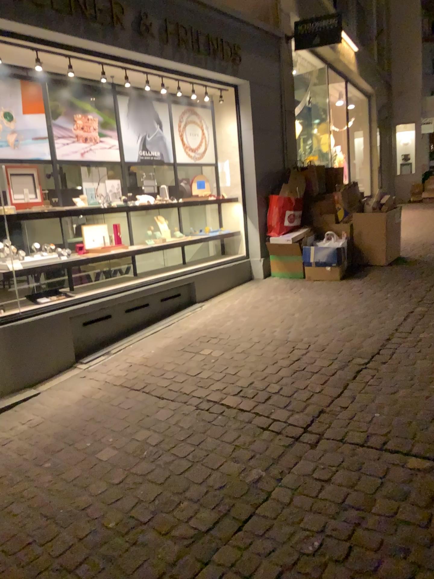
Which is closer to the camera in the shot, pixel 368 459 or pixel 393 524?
pixel 393 524

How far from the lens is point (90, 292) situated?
407cm

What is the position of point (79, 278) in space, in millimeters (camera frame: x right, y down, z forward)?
(-1170, -42, 4113)

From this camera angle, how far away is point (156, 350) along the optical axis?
383 cm

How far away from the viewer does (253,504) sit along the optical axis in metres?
2.01

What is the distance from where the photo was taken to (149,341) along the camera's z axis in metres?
4.05

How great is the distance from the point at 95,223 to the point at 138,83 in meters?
1.44

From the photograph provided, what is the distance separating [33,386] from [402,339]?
2.68 metres

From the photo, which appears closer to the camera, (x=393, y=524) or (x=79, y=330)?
(x=393, y=524)

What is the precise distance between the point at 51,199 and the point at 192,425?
242 centimetres

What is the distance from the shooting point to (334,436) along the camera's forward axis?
94.0 inches

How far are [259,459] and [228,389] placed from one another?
0.78 m

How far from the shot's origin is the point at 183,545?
6.07 ft

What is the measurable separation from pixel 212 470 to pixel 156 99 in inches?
153

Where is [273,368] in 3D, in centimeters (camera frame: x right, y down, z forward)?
(39, 58, 327)

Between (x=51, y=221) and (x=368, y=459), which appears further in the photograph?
(x=51, y=221)

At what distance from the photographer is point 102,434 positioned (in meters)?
2.69

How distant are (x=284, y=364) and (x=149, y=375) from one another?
37.6 inches

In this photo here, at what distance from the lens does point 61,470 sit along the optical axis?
241cm

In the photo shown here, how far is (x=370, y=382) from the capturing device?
113 inches

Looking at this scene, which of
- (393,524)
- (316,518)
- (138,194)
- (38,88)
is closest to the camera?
(393,524)

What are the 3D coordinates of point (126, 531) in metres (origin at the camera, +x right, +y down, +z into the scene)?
(-0.36, 1.01, 1.95)

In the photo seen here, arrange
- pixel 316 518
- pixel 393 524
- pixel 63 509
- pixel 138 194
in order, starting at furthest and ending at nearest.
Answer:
pixel 138 194, pixel 63 509, pixel 316 518, pixel 393 524
